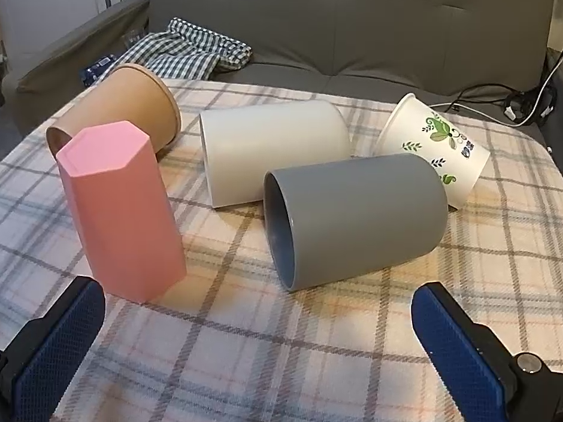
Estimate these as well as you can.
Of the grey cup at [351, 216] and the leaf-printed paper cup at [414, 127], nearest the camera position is the grey cup.
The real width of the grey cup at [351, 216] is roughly 0.07 m.
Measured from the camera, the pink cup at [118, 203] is 0.17 m away.
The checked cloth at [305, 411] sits 0.16 m from the camera.
